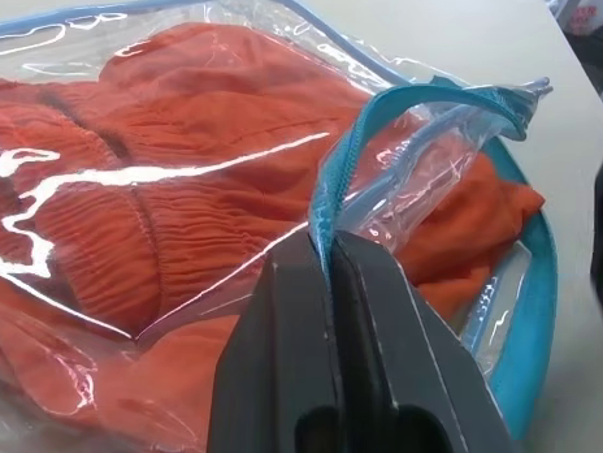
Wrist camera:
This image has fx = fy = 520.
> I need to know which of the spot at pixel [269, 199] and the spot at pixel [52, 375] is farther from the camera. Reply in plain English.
The spot at pixel [269, 199] is the more distant one.
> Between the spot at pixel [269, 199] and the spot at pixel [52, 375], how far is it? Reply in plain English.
Somewhere around 77 mm.
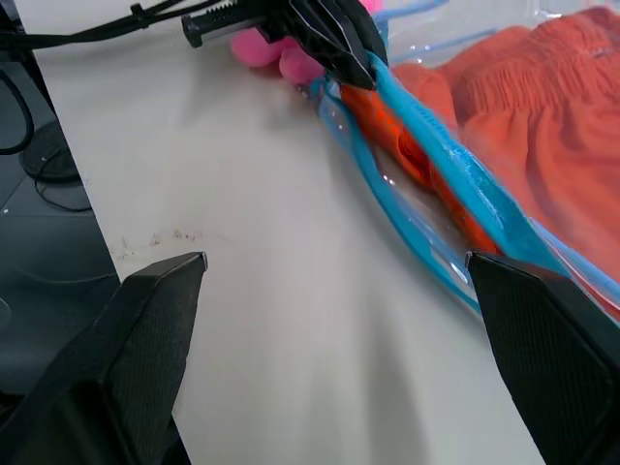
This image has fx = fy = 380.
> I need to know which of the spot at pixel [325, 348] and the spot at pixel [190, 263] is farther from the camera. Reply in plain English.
The spot at pixel [325, 348] is the more distant one.
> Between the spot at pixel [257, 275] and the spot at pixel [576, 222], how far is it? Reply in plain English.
Somewhere around 147 mm.
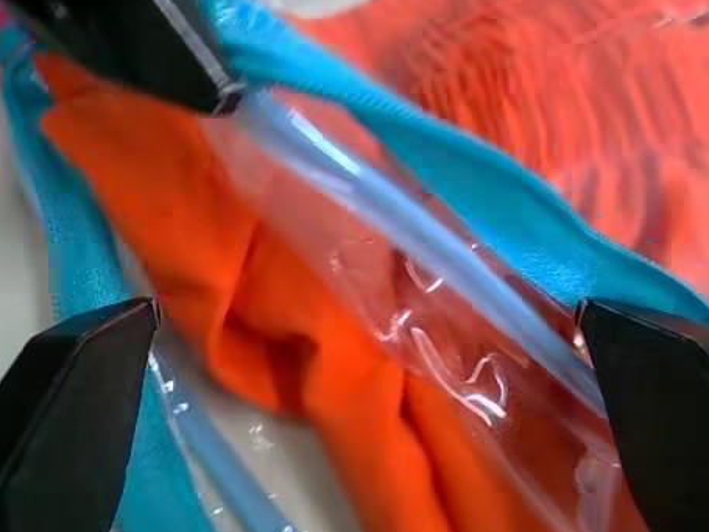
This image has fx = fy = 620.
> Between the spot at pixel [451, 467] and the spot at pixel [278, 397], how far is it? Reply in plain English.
Somewhere around 33 mm.
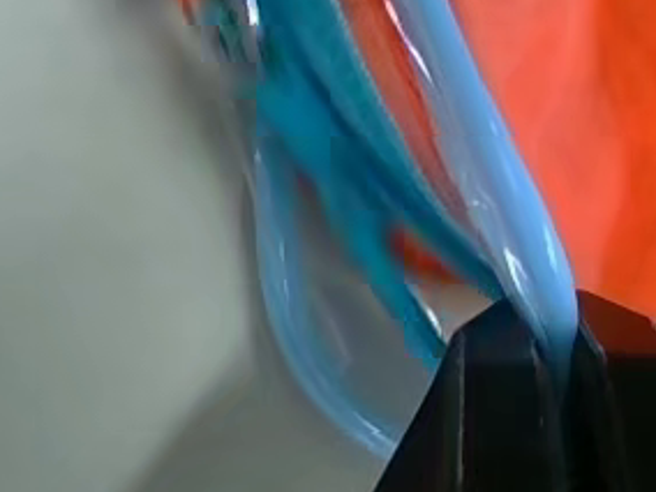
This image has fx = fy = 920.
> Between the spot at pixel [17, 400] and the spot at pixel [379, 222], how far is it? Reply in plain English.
Somewhere around 45 mm.
